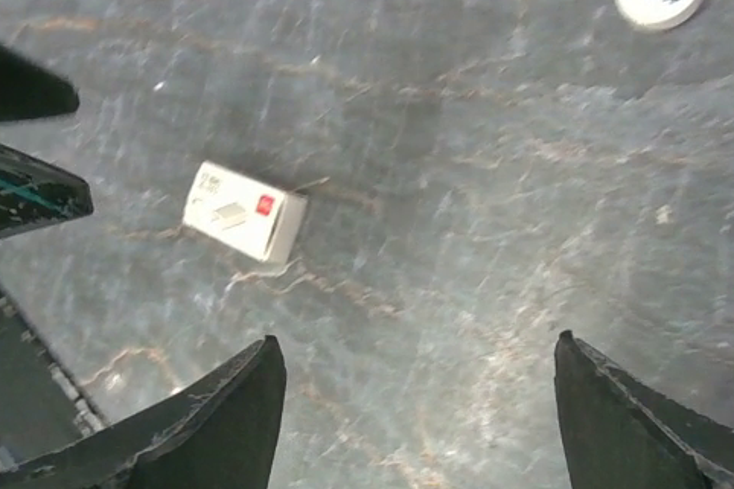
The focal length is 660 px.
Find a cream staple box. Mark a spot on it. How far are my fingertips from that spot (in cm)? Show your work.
Where the fingertips would meet: pixel (417, 352), depth ≈ 15.0 cm
Cream staple box: pixel (245, 214), depth ≈ 28.2 cm
Ahead = object depth - fingertip depth = 28.2 - 15.0 = 13.2 cm
Right of the fingertips ≈ -7.5 cm
Down from the fingertips ≈ -4.4 cm
Total distance = √(ahead² + right² + down²) = √(13.2² + (-7.5)² + (-4.4)²) = 15.8 cm
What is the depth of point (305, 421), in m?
0.276
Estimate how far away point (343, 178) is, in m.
0.280
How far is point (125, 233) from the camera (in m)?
0.347
